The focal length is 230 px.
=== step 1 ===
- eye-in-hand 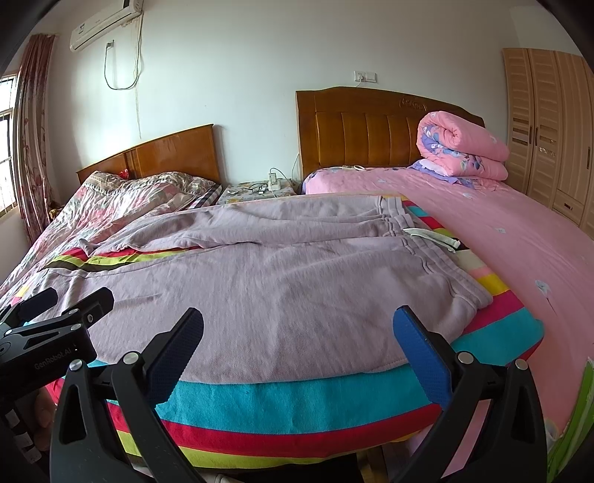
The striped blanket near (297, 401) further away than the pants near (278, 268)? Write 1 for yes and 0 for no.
0
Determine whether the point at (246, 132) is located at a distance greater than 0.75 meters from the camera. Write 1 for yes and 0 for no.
1
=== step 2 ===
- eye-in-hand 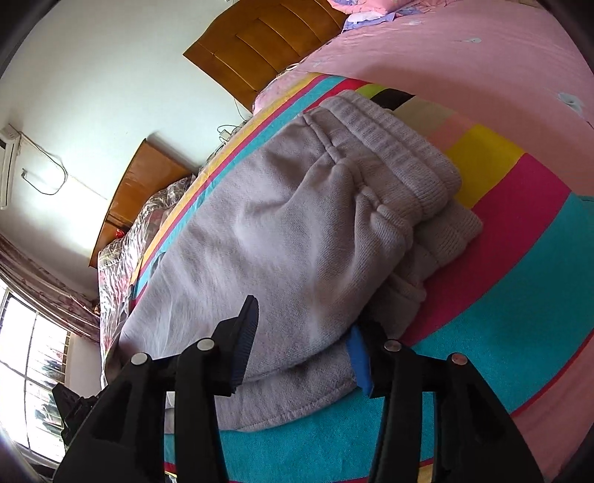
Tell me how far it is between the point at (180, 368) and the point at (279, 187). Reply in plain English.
A straight line from the point at (180, 368) to the point at (279, 187) would be 0.14 meters long.
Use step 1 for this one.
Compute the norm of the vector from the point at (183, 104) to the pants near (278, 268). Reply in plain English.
The 3D distance between the point at (183, 104) and the pants near (278, 268) comes to 1.72 meters.
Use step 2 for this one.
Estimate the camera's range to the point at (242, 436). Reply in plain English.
The distance from the camera to the point at (242, 436) comes out to 0.14 meters.
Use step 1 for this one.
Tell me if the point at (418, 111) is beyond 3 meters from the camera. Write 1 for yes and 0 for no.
0
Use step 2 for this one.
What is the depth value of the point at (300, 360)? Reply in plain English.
The point at (300, 360) lies at roughly 0.12 meters from the camera.
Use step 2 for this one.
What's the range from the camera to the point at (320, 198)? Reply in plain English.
The point at (320, 198) is at a depth of 0.13 meters.
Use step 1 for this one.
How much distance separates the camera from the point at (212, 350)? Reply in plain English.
Relative to the camera, the point at (212, 350) sits at a depth of 0.24 meters.
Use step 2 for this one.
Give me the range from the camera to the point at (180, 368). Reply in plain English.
Seen from the camera, the point at (180, 368) lies at a depth of 0.06 meters.
